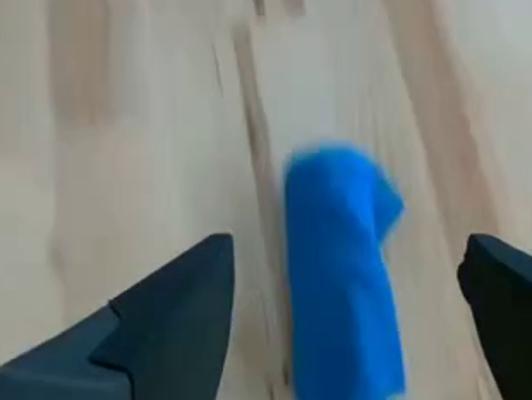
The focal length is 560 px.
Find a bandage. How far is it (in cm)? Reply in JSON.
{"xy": [344, 282], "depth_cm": 22.3}
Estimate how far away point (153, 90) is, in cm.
27.4
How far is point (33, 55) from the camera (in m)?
0.27
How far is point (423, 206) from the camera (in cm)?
27.6
